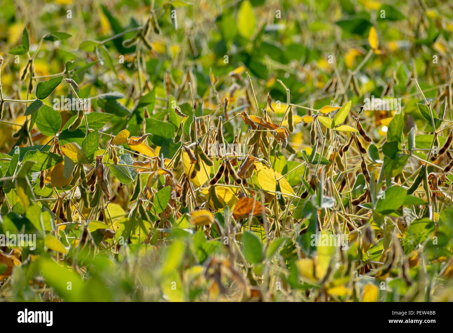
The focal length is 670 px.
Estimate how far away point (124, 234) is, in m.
0.832
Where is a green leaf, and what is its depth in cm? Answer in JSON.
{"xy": [92, 121], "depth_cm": 93.9}
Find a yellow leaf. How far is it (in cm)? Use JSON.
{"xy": [271, 179], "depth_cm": 87.0}
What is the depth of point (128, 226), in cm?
82.7
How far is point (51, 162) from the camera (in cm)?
88.0
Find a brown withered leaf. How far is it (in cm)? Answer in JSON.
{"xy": [248, 208], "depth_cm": 83.9}
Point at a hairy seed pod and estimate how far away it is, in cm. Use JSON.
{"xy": [220, 132], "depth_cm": 85.6}
